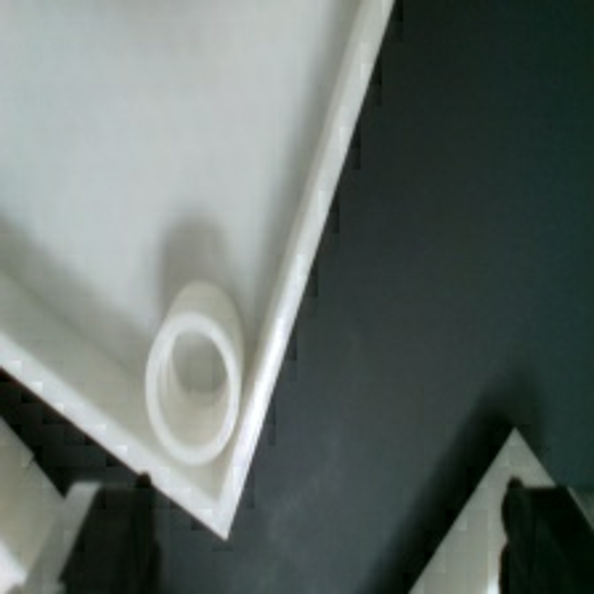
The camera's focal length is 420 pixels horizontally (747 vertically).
How far into the scene is the panel @ (160,160), counting from the camera, in centimetres? Roughly is fine. Return JSON. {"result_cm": 16}
How much distance separates the camera from the round socket @ (200,372), in centimetres? Roughly is fine. Return JSON. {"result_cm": 17}
From the camera, how far is the point at (478,462), in centimetres? Roughly is fine. Return JSON. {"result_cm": 19}
